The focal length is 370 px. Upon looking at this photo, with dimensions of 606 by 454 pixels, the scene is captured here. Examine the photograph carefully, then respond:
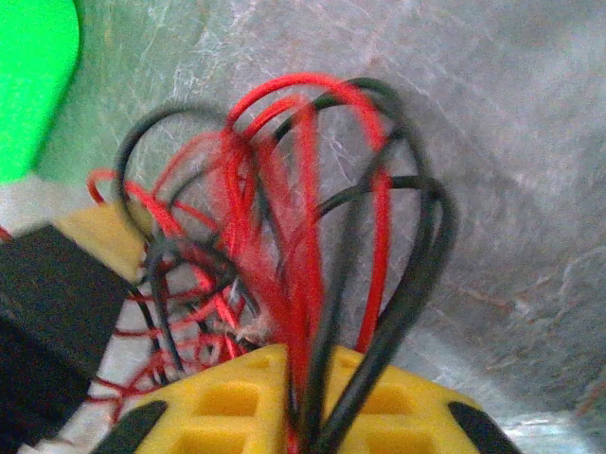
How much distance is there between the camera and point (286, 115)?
0.136 metres

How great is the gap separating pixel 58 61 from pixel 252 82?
17.1 cm

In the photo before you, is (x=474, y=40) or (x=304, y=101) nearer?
(x=474, y=40)

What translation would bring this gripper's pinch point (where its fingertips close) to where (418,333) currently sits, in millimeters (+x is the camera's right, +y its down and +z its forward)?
(34, -2, 18)

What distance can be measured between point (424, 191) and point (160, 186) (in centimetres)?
14.7

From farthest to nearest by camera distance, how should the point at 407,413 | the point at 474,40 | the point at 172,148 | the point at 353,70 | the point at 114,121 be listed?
1. the point at 114,121
2. the point at 172,148
3. the point at 353,70
4. the point at 474,40
5. the point at 407,413

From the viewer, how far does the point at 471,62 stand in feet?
0.314

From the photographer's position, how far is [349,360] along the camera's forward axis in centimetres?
8.0

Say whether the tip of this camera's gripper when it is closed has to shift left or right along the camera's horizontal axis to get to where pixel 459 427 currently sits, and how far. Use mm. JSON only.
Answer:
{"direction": "right", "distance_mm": 23}

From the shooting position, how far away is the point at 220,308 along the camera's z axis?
0.491ft

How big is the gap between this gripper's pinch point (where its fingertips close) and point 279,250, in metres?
0.054

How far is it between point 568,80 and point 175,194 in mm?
158

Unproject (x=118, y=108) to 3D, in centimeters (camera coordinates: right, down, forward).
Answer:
(-11.4, -7.0, 22.2)

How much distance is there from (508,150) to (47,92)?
0.289m

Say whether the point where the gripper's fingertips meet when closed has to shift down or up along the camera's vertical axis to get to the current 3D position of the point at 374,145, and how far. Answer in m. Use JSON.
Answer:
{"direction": "up", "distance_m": 0.059}

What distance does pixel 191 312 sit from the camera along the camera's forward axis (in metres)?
0.173

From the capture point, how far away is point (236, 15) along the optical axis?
15.0cm

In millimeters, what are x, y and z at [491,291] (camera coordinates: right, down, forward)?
(49, 18, 97)

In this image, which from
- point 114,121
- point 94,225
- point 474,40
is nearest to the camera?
point 474,40

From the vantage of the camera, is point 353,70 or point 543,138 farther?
point 353,70

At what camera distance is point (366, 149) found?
0.385 ft

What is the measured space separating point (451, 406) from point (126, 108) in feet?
0.738

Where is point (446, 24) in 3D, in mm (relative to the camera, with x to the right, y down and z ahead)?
(38, -54, 99)

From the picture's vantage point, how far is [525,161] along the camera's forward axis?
0.295 ft

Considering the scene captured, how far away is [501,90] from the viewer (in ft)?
0.301

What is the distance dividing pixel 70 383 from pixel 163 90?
0.139 meters

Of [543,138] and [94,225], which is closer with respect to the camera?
[543,138]
